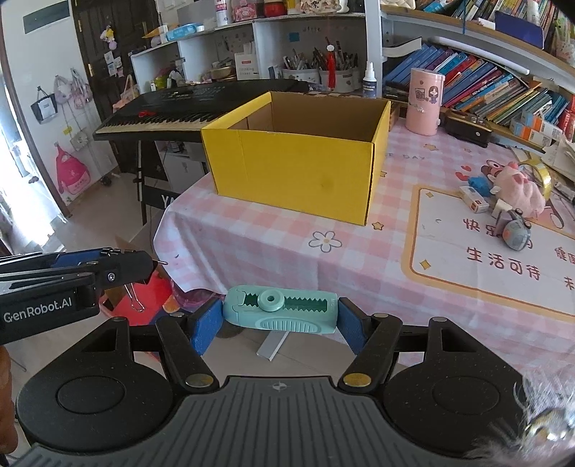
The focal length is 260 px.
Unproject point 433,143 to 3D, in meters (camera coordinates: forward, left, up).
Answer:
(0.516, -0.361, 0.220)

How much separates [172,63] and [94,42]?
1106 mm

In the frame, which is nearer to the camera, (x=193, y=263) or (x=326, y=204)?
(x=326, y=204)

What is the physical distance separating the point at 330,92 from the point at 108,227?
1731 mm

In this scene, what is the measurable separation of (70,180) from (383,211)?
2435mm

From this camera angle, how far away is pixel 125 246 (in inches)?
40.56

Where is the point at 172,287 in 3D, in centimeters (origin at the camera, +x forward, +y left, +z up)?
(84.8, 35.2, -16.6)

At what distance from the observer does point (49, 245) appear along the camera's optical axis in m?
1.669

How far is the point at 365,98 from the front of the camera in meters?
0.405

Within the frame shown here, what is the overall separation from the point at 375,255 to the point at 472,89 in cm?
68.2

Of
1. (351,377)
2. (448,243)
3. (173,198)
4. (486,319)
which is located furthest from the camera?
(173,198)

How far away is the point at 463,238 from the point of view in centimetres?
30.3

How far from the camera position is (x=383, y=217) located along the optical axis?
34.9cm

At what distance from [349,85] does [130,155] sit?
6.560ft

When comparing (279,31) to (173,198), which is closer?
(279,31)

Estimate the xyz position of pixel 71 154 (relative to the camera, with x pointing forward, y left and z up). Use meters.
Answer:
(1.761, 1.811, 0.739)

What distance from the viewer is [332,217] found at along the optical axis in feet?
1.157

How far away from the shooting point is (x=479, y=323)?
0.231 metres

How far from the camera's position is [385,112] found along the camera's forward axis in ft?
1.125

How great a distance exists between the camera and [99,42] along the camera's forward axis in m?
1.307

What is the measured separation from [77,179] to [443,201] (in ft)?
8.221

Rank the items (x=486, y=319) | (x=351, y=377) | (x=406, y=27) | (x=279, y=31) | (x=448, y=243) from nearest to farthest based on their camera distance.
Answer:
1. (x=351, y=377)
2. (x=486, y=319)
3. (x=448, y=243)
4. (x=406, y=27)
5. (x=279, y=31)

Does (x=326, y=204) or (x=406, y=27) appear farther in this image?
(x=406, y=27)
